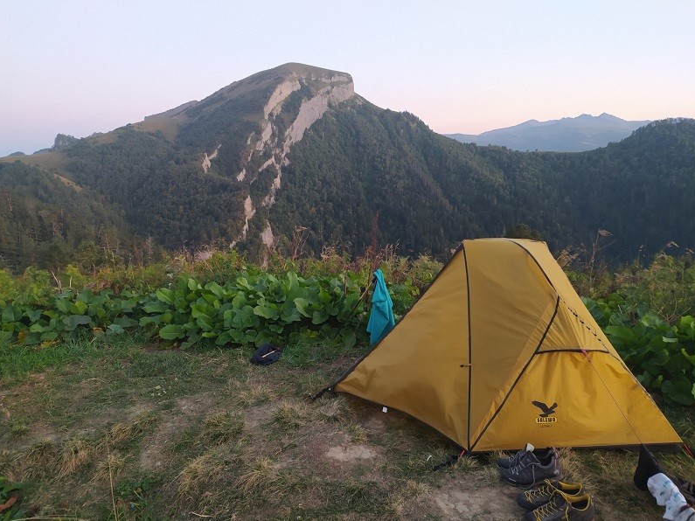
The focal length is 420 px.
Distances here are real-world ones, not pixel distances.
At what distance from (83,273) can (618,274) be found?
31.7 ft

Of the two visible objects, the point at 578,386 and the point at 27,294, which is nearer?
the point at 578,386

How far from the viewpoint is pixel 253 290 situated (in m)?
5.68

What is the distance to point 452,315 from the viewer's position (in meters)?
3.58

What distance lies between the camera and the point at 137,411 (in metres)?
3.84

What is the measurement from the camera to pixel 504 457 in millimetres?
2924

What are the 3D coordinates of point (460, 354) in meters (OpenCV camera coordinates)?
(0.91, 0.76, 3.41)

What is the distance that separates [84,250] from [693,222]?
75.1 meters

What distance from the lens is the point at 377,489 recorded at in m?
2.74

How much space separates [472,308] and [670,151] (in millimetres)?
90871

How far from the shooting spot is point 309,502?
104 inches

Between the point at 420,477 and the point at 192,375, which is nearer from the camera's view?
the point at 420,477

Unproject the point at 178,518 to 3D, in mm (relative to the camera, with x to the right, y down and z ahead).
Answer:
(-1032, 1582, 2581)

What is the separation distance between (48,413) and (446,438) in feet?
11.7

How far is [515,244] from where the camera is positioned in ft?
11.7

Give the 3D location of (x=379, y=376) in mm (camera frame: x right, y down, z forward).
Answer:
(285, 1023, 3716)

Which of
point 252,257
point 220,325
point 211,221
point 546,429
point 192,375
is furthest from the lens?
point 211,221

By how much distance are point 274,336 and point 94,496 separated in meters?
2.66

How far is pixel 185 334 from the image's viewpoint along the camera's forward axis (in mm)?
5350

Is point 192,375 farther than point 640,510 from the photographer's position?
Yes

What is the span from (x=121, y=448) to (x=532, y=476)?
3006 mm

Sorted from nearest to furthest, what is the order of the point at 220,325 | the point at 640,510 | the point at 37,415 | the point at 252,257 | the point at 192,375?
the point at 640,510 < the point at 37,415 < the point at 192,375 < the point at 220,325 < the point at 252,257

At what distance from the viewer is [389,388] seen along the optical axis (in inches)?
142
